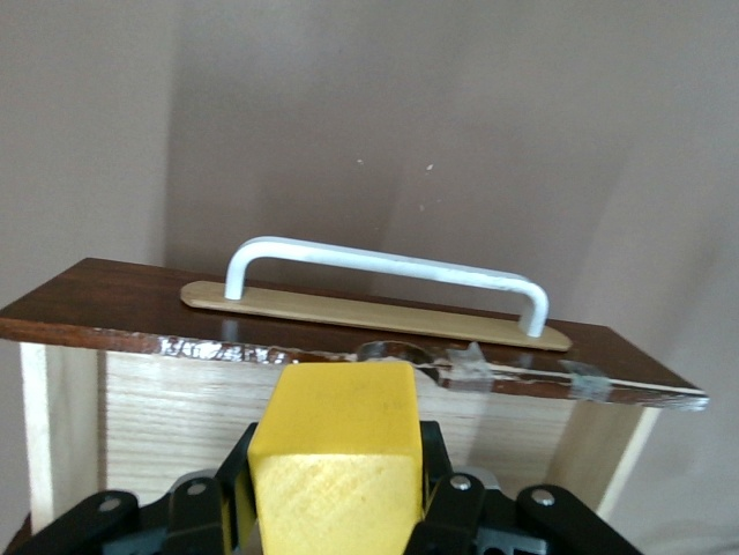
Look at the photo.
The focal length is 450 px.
From where this photo was taken, how far away is the spot at (111, 371)? In millimeters, please. Use a full sentence. -> The spot at (111, 371) is at a depth of 246 millimetres.
Let me know the depth of the spot at (510, 450). In millimeters, please. Use a full sentence. -> The range from the camera to the spot at (510, 450) is 309 millimetres.
Camera-to-spot at (280, 513) range? In millimeters, please. Use a full sentence. -> The camera is separated from the spot at (280, 513) by 123 millimetres.
What's the extra depth of the spot at (312, 88) beyond the spot at (202, 383)? In millimeters, please. Use a full sentence. -> From the camera, the spot at (312, 88) is more distant than the spot at (202, 383) by 50 millimetres.
how far away is the spot at (534, 488) from the camera in this shot
In millimeters, please. Use a full sentence. -> The distance between the lens and the spot at (534, 488) is 109 millimetres.
Give me the range from the camera to the spot at (249, 50). In millimeters, please. Use a full sentence. -> The scene depth at the spot at (249, 50) is 293 millimetres.
